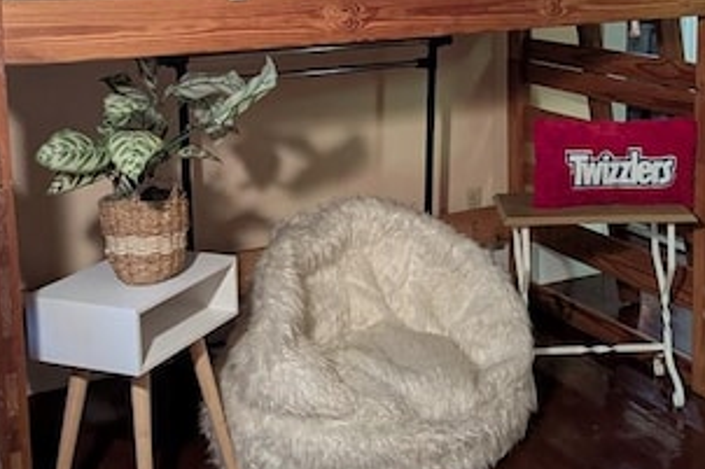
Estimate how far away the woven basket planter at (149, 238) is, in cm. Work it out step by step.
Endpoints: (143, 196), (143, 286)
True span ≈ 19.3 cm
Span in the image = 286 - 196 = 90 px
Focal length ≈ 1050 px
Depth = focal length * true span / span in the image = 1050 * 19.3 / 90 = 225.2 cm
